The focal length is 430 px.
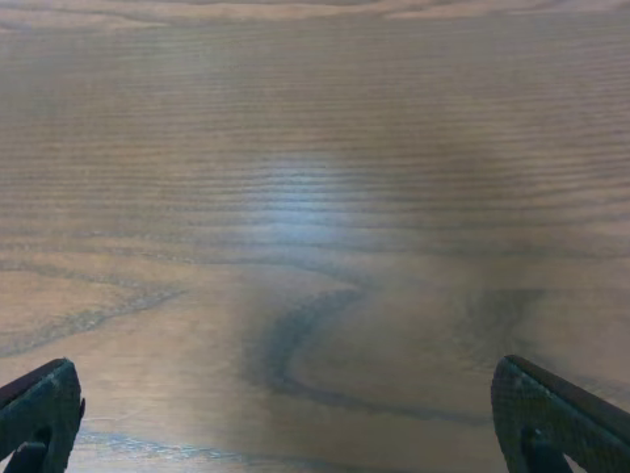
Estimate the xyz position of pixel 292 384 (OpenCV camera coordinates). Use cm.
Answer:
(-1.0, 5.9, 17.1)

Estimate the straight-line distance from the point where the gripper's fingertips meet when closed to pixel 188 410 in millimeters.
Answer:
89

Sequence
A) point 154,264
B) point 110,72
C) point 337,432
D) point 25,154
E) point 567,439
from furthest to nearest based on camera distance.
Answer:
point 110,72 → point 25,154 → point 154,264 → point 337,432 → point 567,439

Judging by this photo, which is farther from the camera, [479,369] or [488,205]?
[488,205]

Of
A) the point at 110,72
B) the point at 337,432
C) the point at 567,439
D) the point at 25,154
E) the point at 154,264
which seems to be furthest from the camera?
the point at 110,72

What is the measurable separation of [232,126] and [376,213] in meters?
0.09

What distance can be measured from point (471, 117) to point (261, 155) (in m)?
0.12

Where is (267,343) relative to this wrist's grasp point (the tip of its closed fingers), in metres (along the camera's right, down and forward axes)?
(-0.012, 0.011, 0.084)

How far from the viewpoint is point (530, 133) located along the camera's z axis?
231mm

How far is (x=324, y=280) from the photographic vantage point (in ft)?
0.63

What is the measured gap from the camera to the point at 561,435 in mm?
78

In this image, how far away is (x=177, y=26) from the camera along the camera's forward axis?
0.861 ft

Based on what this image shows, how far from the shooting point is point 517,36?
26.5 centimetres

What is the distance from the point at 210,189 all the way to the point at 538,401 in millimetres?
168

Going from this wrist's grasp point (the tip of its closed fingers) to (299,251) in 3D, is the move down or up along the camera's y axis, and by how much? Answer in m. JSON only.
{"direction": "up", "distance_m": 0.027}

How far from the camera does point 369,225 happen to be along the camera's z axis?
205 mm

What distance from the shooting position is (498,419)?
9.8 cm

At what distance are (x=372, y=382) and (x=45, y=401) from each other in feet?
0.40

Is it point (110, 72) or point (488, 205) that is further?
point (110, 72)

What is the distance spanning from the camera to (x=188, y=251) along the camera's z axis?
0.20 meters

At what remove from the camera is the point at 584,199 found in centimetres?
21.4

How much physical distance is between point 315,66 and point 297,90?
2.1 cm

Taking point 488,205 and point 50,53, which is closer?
point 488,205

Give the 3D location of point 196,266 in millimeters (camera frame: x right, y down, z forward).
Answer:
(-55, 14, 192)

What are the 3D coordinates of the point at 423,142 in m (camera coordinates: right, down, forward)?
(0.056, -0.049, 0.227)

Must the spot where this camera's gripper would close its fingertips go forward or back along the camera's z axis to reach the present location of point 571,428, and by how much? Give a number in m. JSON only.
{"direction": "back", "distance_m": 0.020}

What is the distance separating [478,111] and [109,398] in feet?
0.75
